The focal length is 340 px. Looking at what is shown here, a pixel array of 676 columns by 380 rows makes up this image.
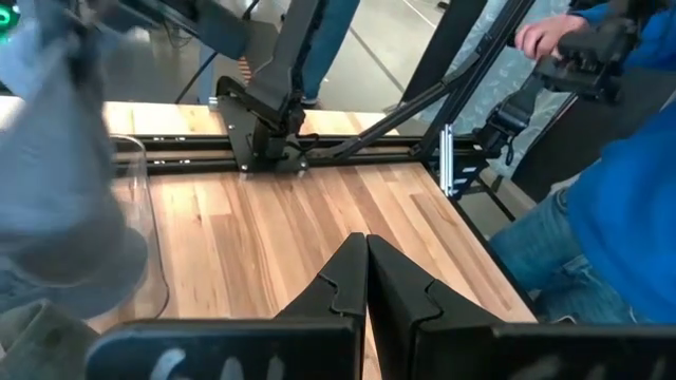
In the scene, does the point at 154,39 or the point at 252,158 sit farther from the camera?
the point at 154,39

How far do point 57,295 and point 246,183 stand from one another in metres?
0.305

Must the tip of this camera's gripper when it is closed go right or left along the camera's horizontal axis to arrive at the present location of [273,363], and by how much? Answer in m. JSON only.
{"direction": "left", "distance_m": 0.017}

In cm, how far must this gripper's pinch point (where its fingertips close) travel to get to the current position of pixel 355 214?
51.1

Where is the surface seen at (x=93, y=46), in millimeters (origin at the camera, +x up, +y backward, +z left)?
(93, -215, 157)

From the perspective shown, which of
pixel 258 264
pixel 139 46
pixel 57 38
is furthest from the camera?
pixel 139 46

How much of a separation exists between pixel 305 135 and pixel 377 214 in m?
0.213

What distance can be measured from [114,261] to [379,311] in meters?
0.394

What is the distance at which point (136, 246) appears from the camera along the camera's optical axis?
42.8 cm

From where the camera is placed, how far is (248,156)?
592mm

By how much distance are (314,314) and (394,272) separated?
2.5 centimetres

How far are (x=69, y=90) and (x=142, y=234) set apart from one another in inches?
11.13

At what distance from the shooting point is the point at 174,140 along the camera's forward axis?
0.569 meters

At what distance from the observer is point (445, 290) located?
70mm

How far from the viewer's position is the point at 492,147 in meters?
0.918

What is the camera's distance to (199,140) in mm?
588

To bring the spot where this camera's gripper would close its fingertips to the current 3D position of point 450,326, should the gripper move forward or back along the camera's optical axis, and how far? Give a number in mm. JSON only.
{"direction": "back", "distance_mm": 55}

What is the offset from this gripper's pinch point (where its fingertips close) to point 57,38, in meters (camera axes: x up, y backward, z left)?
(0.112, -0.093, 0.180)

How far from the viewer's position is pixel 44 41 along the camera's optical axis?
201 millimetres

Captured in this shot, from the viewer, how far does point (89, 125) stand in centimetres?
24.0

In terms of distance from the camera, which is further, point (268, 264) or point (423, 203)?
point (423, 203)

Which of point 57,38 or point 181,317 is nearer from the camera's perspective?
point 57,38

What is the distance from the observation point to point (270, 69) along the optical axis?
0.498 m

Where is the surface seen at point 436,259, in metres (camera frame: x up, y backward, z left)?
(-0.119, -0.612, -0.172)

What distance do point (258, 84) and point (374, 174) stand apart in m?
0.310

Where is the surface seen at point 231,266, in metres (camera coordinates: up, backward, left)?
(-0.101, -0.468, 0.149)

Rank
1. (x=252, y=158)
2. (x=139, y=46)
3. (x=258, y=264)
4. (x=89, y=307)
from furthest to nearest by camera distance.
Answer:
1. (x=139, y=46)
2. (x=252, y=158)
3. (x=258, y=264)
4. (x=89, y=307)
